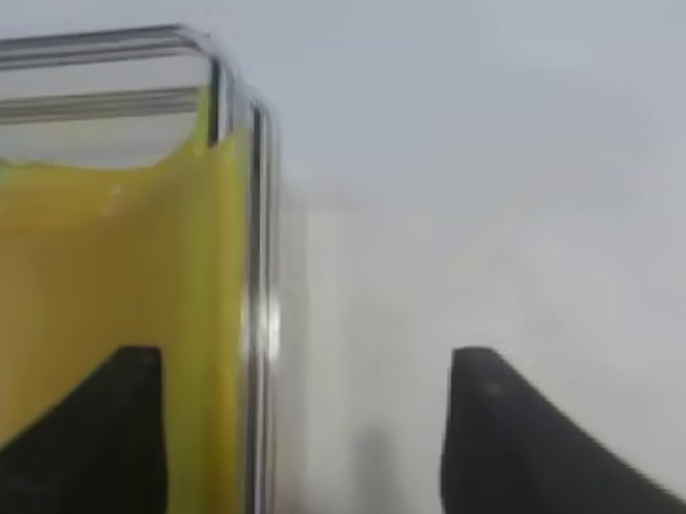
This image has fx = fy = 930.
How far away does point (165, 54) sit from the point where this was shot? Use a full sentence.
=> In this image, the depth of point (165, 54) is roughly 0.209 m.
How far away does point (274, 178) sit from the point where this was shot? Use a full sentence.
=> In this image, the depth of point (274, 178) is roughly 0.202 m.
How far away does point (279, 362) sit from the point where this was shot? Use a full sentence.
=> In this image, the depth of point (279, 362) is roughly 0.202 m.
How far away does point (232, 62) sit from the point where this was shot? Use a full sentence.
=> In this image, the depth of point (232, 62) is roughly 0.216 m.
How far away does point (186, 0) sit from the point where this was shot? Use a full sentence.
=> In this image, the depth of point (186, 0) is roughly 0.225 m.
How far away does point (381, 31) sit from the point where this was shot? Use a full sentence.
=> In this image, the depth of point (381, 31) is roughly 0.214 m.
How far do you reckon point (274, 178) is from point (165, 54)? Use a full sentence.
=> distance from point (274, 178) to point (165, 54) is roughly 0.039 m
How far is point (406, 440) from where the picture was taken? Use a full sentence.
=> Point (406, 440) is at a depth of 0.194 m.
